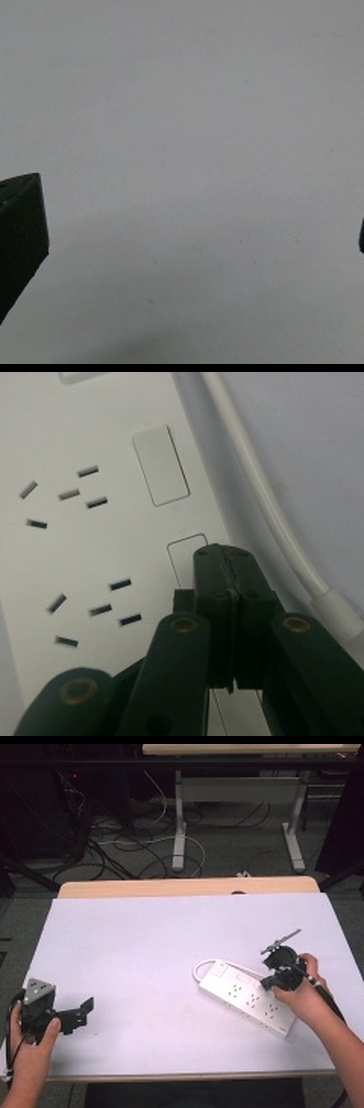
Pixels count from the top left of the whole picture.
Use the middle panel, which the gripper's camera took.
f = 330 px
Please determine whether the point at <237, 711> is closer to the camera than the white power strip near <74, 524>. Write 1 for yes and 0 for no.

1

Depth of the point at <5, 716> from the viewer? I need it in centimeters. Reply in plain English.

In camera coordinates, the point at <5, 716> has a depth of 13.4 centimeters.

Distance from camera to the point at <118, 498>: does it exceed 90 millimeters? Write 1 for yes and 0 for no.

1

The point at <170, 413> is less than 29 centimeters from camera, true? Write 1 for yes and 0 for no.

1

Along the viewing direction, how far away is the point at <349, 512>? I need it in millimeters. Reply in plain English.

The camera is separated from the point at <349, 512> by 137 millimeters.

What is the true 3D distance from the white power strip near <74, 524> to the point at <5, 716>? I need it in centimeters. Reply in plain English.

The Euclidean distance from the white power strip near <74, 524> to the point at <5, 716> measures 8.4 centimeters.

